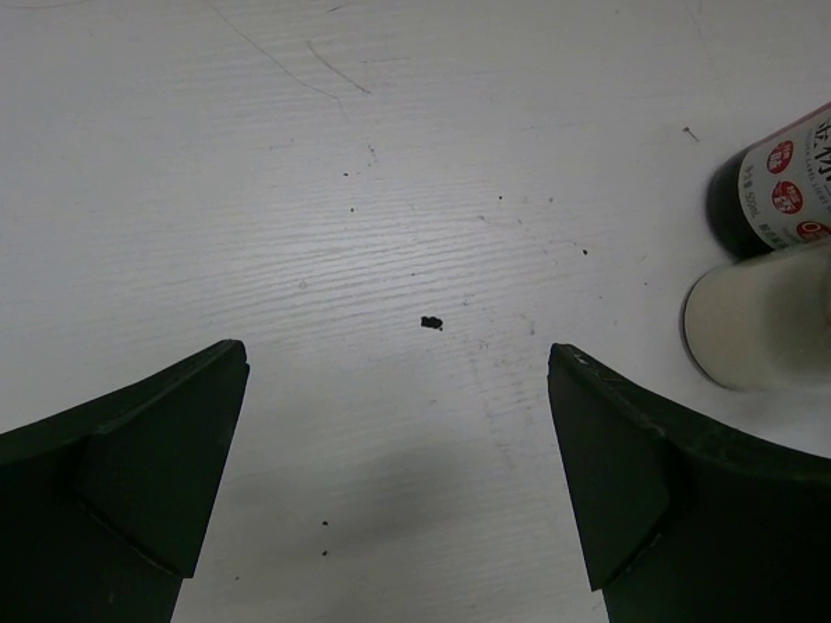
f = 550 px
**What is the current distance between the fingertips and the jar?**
16.3 cm in a straight line.

